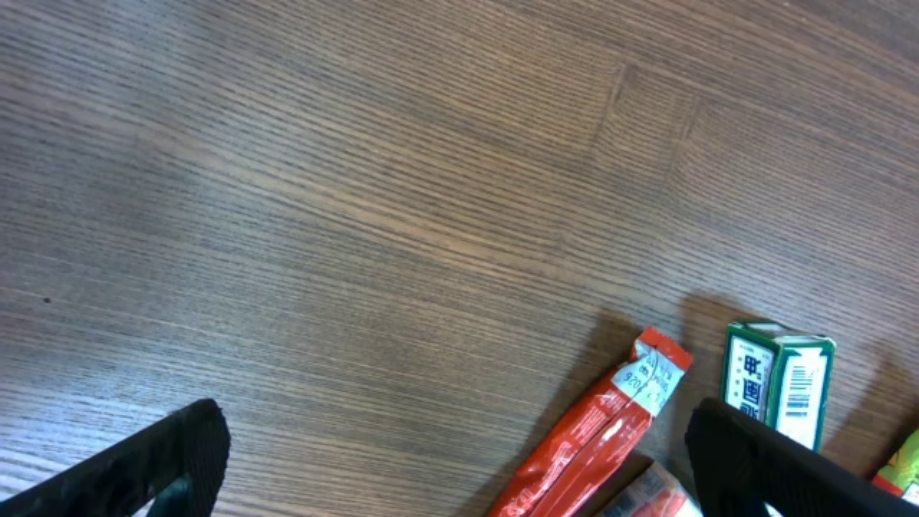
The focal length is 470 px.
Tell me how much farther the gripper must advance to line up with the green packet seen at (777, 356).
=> Roughly 79 millimetres.
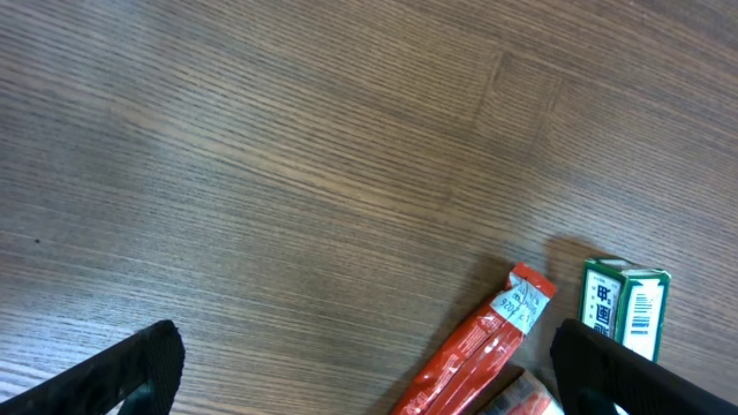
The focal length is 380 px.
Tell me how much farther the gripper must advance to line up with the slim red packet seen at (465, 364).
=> Roughly 70 millimetres.
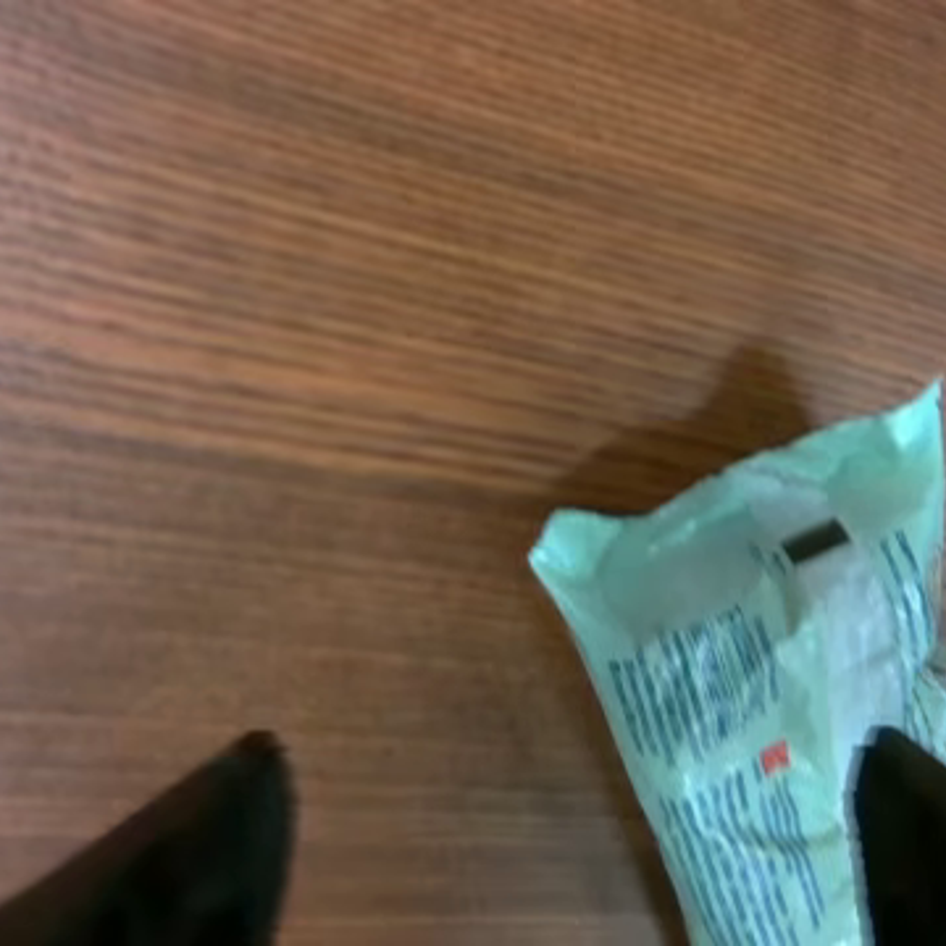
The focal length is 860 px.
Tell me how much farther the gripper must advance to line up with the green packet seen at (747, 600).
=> Roughly 31 millimetres.
